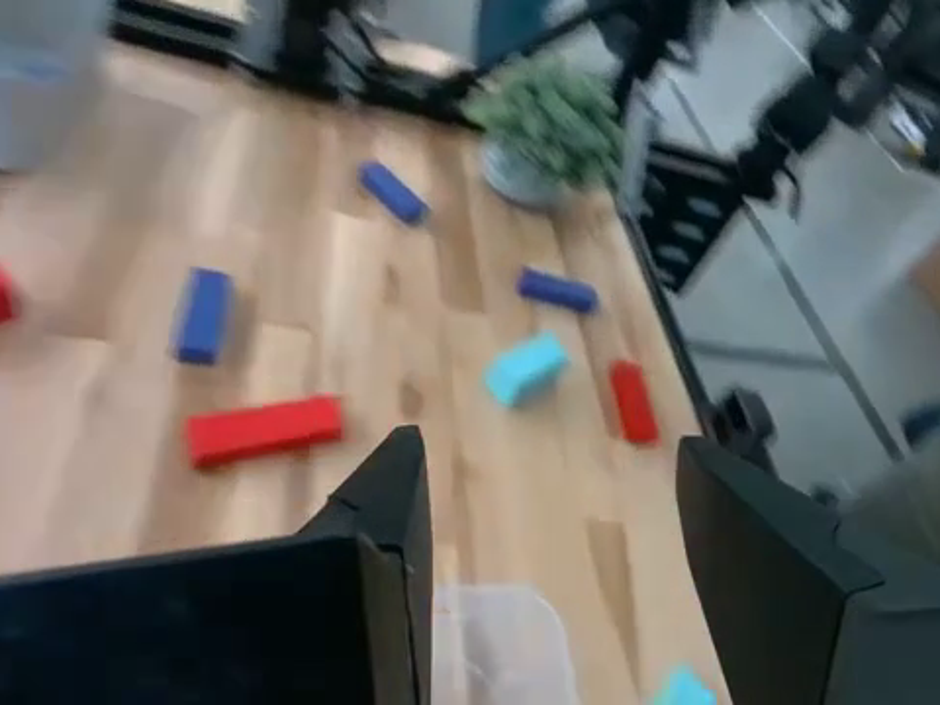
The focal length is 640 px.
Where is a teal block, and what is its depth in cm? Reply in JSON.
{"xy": [529, 365], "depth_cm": 48.6}
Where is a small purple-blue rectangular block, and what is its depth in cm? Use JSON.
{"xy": [564, 292], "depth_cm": 58.6}
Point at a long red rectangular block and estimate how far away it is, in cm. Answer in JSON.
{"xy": [633, 402], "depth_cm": 52.5}
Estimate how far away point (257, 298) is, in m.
0.47
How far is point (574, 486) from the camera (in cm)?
46.3
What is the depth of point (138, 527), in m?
0.34
